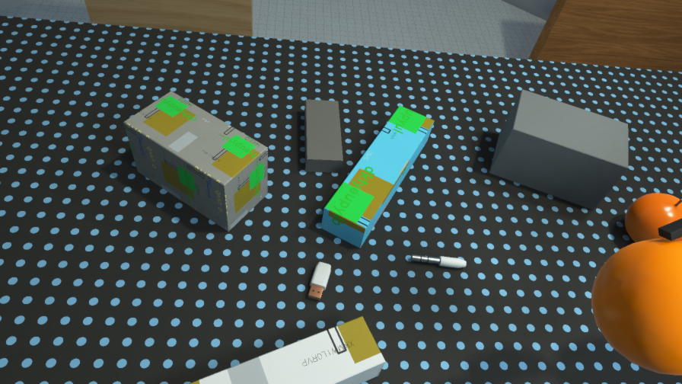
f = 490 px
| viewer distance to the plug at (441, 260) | 50.7 cm |
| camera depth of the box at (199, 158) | 46.8 cm |
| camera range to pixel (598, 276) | 30.2 cm |
